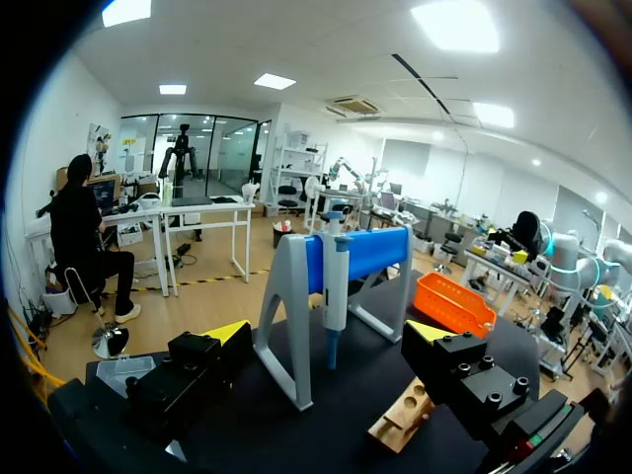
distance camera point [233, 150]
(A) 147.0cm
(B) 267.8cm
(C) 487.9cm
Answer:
C
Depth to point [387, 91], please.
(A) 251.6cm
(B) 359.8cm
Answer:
A
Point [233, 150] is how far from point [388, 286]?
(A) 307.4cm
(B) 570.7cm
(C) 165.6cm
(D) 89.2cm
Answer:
B
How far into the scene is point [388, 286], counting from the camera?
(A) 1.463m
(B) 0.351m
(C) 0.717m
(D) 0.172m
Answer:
C
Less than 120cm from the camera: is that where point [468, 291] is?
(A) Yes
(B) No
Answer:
A
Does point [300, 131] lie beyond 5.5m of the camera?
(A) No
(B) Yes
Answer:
A
